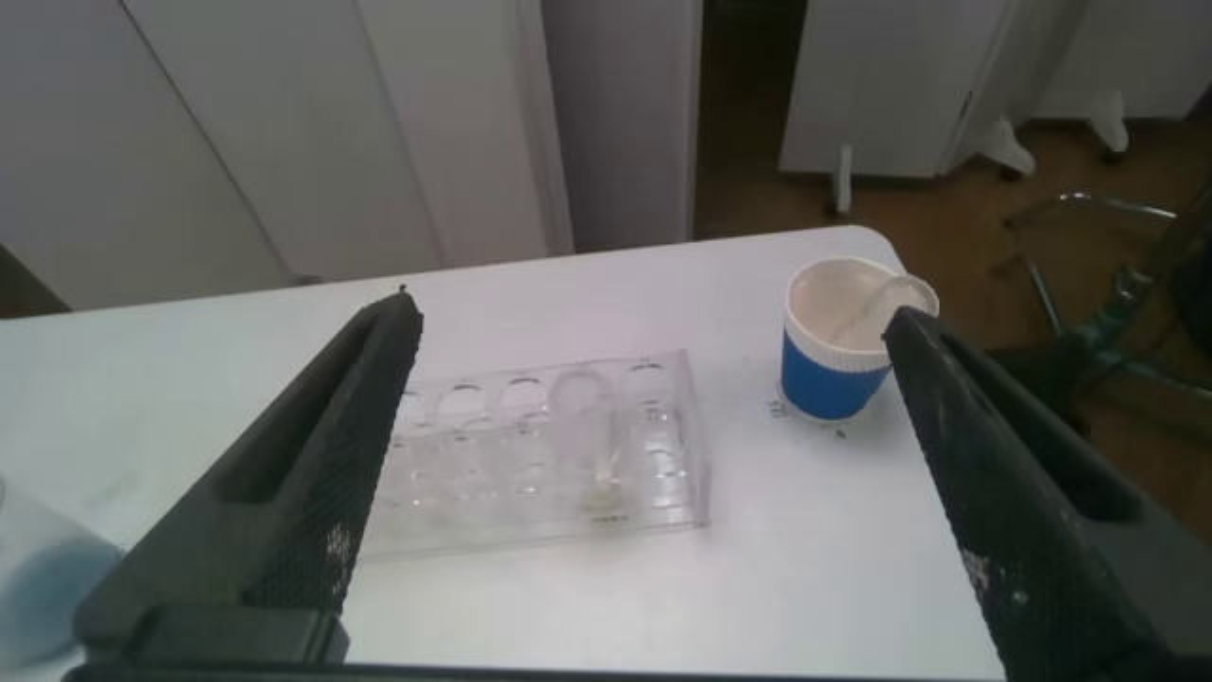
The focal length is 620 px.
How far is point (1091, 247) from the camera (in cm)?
142.0
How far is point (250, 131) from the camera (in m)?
1.244
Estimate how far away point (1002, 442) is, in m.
0.089
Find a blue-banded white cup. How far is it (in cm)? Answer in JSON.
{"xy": [843, 302], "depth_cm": 36.7}
